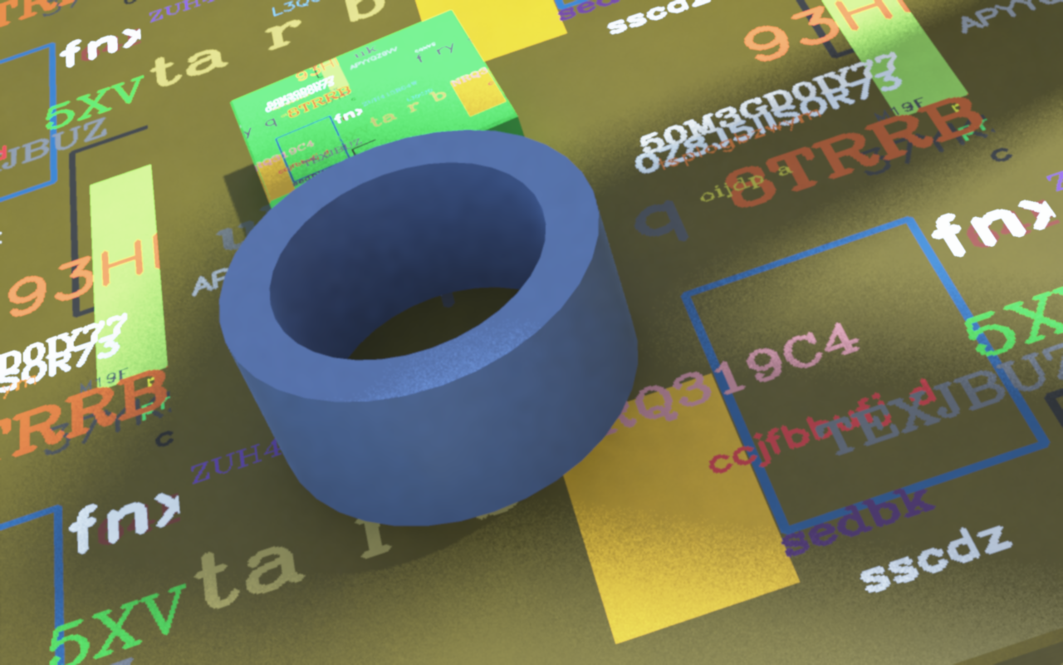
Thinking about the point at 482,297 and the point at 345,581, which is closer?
the point at 345,581

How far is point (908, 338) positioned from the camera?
478 mm

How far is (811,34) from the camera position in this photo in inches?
23.00

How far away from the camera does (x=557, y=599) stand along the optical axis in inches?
17.54

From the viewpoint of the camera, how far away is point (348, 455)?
461 millimetres

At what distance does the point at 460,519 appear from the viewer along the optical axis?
472 mm

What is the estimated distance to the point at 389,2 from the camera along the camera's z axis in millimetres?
663

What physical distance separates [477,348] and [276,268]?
0.244 ft

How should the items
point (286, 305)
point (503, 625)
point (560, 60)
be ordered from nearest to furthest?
point (503, 625) < point (286, 305) < point (560, 60)

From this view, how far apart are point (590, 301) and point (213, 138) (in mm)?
218

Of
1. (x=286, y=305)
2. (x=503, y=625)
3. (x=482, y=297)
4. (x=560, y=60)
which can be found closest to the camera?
(x=503, y=625)

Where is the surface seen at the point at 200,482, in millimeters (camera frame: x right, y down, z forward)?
(-93, 42, 507)

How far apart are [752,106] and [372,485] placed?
18.4 centimetres

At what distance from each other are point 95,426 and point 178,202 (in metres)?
0.101

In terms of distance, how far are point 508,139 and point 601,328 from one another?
0.223ft

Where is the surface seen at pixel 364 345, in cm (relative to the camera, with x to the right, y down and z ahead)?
(-4.9, 0.4, 53.1)

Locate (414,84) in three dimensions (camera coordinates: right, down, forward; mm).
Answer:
(-37, -78, 574)

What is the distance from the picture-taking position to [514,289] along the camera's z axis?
532mm

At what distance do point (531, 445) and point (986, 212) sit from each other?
14.7 centimetres

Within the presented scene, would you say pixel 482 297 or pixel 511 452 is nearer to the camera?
pixel 511 452

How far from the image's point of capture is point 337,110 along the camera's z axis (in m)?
0.574

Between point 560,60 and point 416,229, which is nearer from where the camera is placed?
point 416,229

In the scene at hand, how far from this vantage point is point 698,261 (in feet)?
1.708
